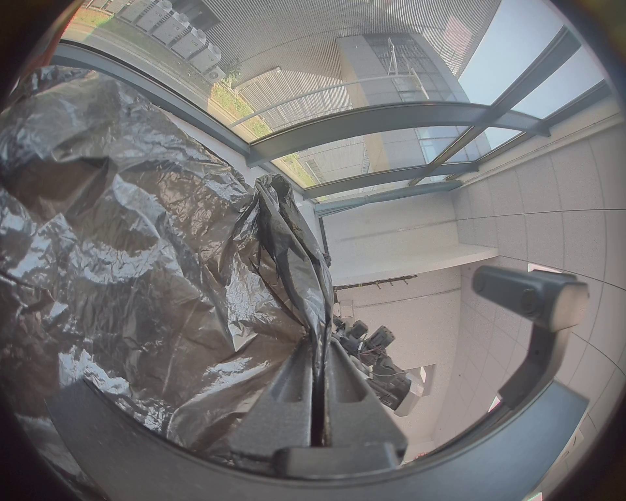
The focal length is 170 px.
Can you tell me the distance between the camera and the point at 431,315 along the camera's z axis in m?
2.88

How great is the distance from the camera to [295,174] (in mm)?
1854

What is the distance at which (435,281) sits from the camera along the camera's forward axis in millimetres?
2816

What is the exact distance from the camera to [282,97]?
73.5cm

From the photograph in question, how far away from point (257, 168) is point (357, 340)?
1.37 m

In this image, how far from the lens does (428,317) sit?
2.90 m

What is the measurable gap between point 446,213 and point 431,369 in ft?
11.96

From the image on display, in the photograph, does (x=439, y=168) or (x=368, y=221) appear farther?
(x=368, y=221)

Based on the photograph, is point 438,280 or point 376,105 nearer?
point 376,105

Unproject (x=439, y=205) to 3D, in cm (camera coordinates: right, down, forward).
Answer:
(231.4, -81.0, 259.9)

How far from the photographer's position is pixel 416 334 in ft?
9.81

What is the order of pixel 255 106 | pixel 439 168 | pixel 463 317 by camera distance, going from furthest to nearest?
1. pixel 463 317
2. pixel 439 168
3. pixel 255 106

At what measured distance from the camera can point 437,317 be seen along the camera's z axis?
9.382 ft

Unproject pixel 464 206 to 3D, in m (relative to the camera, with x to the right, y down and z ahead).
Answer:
(2.549, -0.722, 2.198)

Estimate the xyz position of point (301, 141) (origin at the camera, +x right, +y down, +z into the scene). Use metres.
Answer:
(-0.088, -0.750, 1.037)

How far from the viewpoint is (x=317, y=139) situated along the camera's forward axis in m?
1.02

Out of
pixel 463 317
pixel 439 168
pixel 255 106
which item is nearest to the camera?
pixel 255 106

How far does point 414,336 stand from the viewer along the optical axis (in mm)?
2999

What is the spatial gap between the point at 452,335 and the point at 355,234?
3.16 m

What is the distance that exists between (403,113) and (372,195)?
6.925 ft

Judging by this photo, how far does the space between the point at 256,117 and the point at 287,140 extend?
268 mm

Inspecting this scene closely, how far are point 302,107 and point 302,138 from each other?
0.705 ft
